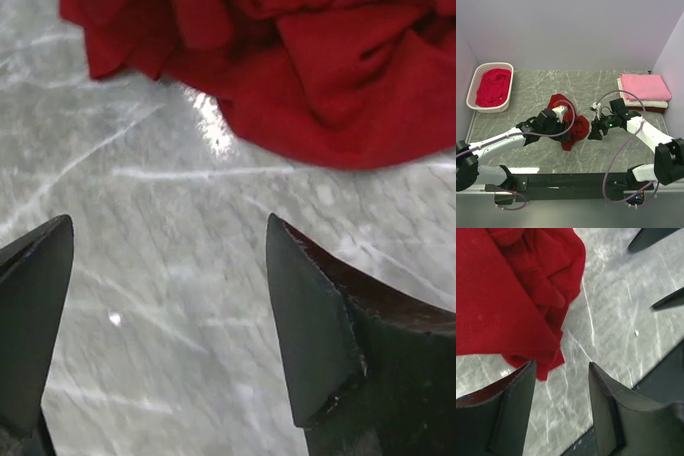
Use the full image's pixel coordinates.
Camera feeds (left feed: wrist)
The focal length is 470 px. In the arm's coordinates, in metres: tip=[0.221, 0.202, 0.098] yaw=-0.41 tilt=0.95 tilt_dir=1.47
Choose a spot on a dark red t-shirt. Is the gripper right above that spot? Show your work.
Dark red t-shirt: at (341, 30)
Where the gripper would land: (247, 208)
Offset right in the picture ≈ 0.047 m
Offset up in the picture ≈ 0.074 m
Picture right, in the arm's axes = (cos(yaw), sin(yaw)) = (cos(-0.41), sin(-0.41)) = (0.917, -0.399)
Picture up, in the arm's axes = (-sin(yaw), cos(yaw)) = (0.399, 0.917)
Move = offset right · picture right + offset up · picture up = 0.047 · (0.917, -0.399) + 0.074 · (0.399, 0.917) = (0.073, 0.049) m
Target = tip + move = (0.221, 0.202) + (0.073, 0.049) = (0.294, 0.251) m
Distance to move = √(0.073² + 0.049²) = 0.088 m
Lined up (within 0.02 m)? 0.088 ≥ 0.02, so no
